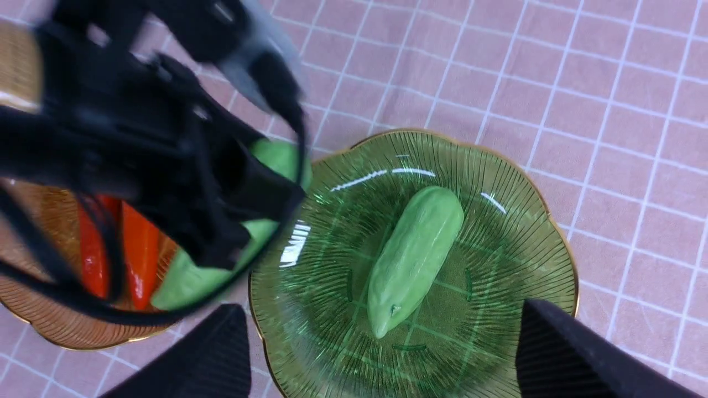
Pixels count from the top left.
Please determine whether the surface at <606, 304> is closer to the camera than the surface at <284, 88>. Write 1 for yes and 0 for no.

0

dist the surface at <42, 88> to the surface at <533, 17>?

roughly 15.2 inches

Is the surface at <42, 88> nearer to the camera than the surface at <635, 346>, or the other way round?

the surface at <42, 88>

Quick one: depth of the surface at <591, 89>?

roughly 16.3 inches

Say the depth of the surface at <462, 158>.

roughly 15.3 inches

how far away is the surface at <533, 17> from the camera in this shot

roughly 17.1 inches

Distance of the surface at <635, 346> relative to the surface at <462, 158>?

roughly 7.4 inches

